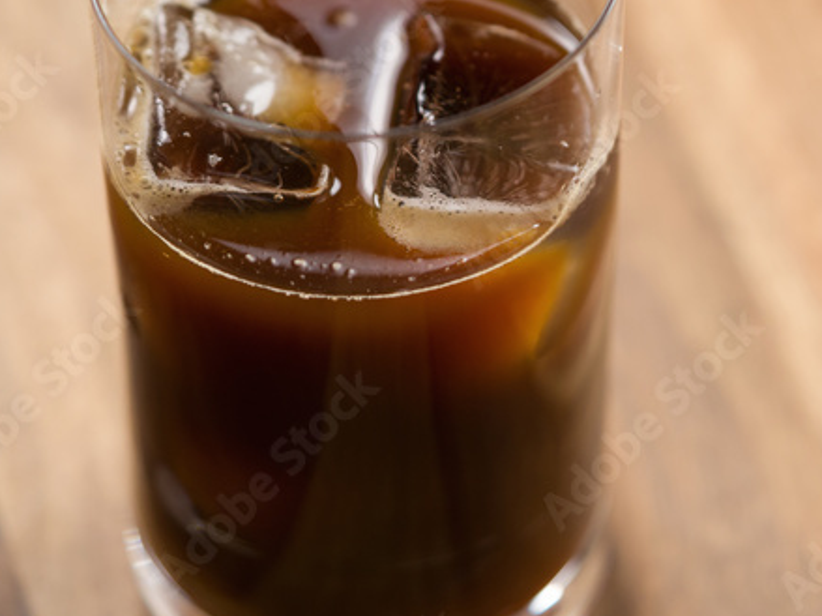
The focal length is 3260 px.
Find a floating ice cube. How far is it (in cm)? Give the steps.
Position in the image: (231, 88)
Edge pixels: (146, 17), (319, 195)
Size in the image = sqrt((319 - 146)^2 + (195 - 17)^2) = 248 px
True size: about 3.3 cm
Depth = focal length * true size / size in the image = 3260 * 3.3 / 248 = 43.4 cm
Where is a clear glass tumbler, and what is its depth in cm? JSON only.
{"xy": [364, 240], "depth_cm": 41.9}
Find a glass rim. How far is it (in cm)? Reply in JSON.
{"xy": [403, 128], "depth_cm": 41.2}
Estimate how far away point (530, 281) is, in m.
0.431
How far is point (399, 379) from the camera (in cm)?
42.8
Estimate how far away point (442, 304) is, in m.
0.422
